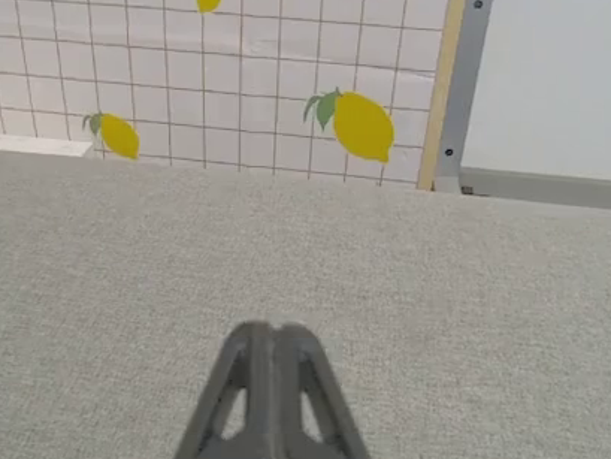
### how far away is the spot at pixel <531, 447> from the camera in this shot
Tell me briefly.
Approximately 27.4cm.

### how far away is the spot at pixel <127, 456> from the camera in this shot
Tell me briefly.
Approximately 25.2cm.

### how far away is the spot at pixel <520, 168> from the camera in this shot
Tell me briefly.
Approximately 115.3cm.

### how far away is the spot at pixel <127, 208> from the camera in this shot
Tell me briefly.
Approximately 41.5cm.

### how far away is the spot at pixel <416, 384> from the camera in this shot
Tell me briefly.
Approximately 29.7cm.

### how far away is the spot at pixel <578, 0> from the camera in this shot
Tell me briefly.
Approximately 102.7cm.

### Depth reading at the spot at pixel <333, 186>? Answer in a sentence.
The spot at pixel <333, 186> sits about 46.4cm away.

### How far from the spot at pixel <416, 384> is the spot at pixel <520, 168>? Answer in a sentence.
It's about 91.4cm.

